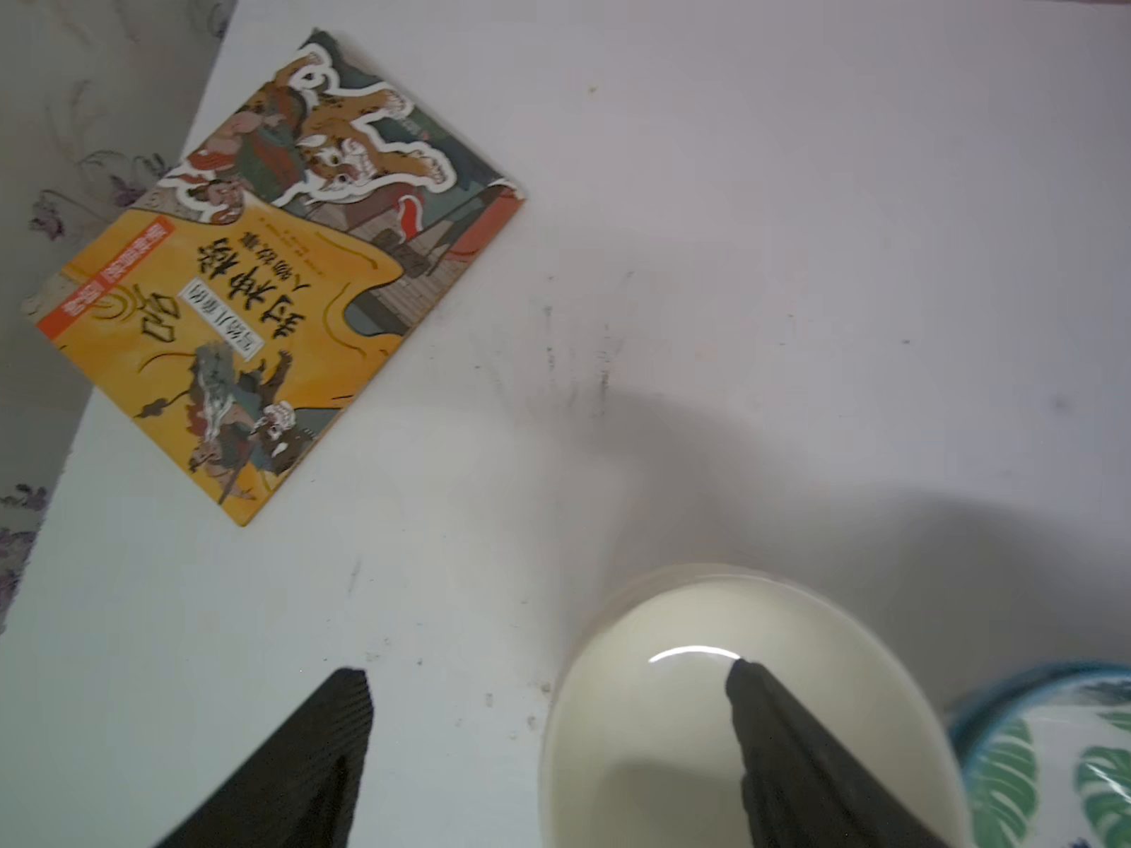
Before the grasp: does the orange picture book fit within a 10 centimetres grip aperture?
no
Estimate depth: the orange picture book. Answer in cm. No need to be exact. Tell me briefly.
The estimated depth of the orange picture book from the camera is 27 centimetres.
